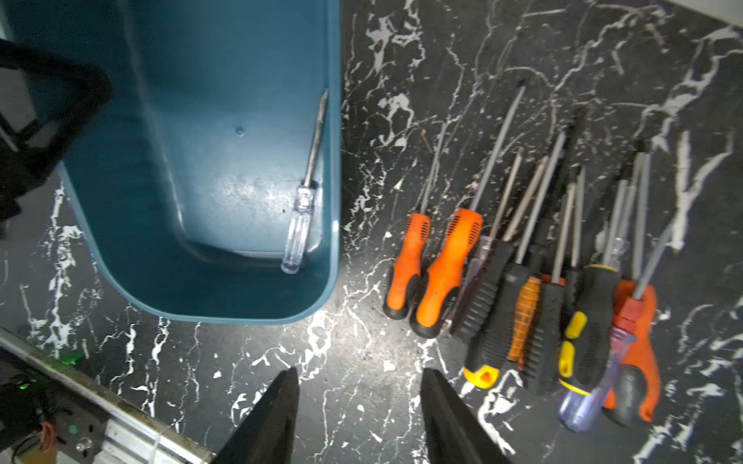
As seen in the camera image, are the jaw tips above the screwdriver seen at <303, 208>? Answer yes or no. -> No
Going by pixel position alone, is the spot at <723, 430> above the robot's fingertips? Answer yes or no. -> No
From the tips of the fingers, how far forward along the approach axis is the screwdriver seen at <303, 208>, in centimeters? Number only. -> 14.3
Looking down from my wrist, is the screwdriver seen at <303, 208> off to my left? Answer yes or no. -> Yes
